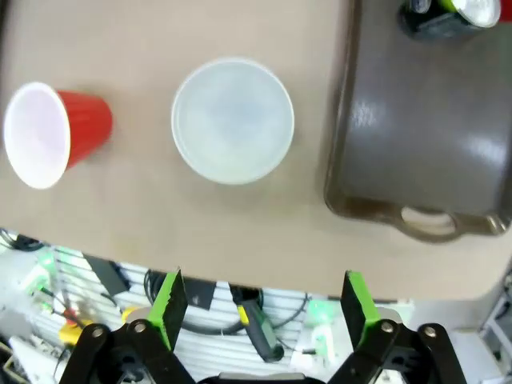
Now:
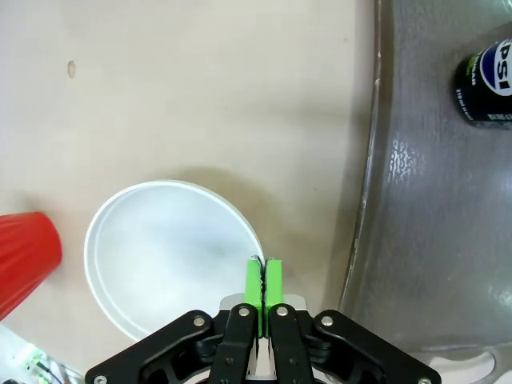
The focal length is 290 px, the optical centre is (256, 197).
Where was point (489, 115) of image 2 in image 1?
[419, 28]
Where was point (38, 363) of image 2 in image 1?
[42, 289]
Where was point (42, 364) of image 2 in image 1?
[46, 289]
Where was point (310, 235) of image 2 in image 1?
[311, 97]
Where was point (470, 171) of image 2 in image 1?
[412, 66]
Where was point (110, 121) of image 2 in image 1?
[173, 25]
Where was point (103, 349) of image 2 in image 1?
[136, 218]
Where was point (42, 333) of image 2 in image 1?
[69, 223]
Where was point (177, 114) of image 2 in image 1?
[225, 20]
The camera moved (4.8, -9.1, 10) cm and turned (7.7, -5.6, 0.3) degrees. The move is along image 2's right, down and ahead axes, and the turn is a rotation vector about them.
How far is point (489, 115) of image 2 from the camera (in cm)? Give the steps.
In image 1: (419, 28)
Lens distortion: too large to triangulate
Depth ~ 12.2 cm
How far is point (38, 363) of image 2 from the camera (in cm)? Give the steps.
In image 1: (42, 289)
Lens distortion: too large to triangulate
Depth ~ 45.6 cm
